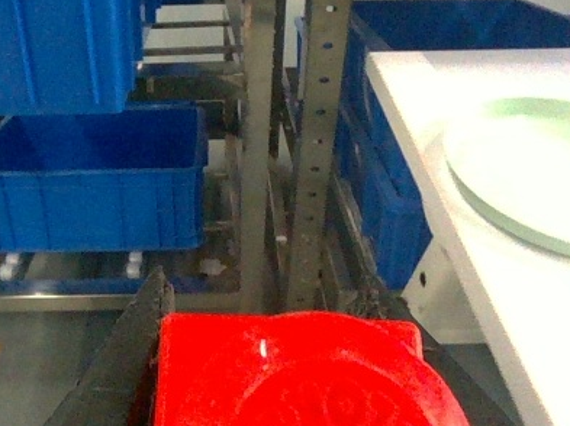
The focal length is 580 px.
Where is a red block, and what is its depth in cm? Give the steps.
Pixel: (311, 402)
Edge pixels: (157, 402), (457, 402)
Apparent size = 457 - 157 = 300 px
Physical size ≈ 3.4 cm
Depth = focal length · physical size / apparent size = 580 · 3.4 / 300 = 6.6 cm
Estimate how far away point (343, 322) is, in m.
0.07
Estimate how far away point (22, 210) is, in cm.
104.0
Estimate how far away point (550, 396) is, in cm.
31.3
